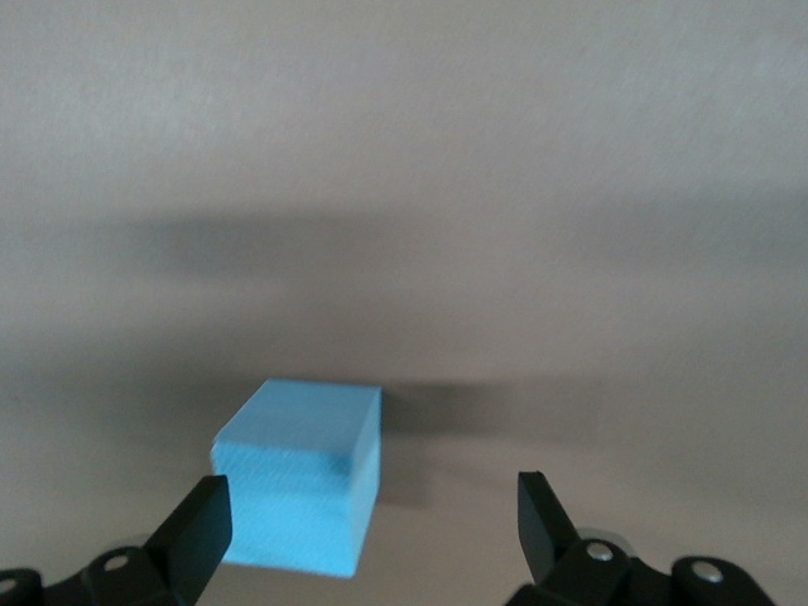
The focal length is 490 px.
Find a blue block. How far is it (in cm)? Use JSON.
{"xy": [296, 453], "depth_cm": 18.9}
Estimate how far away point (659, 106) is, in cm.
19.7
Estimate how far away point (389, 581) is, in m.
0.277
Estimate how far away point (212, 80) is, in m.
0.214
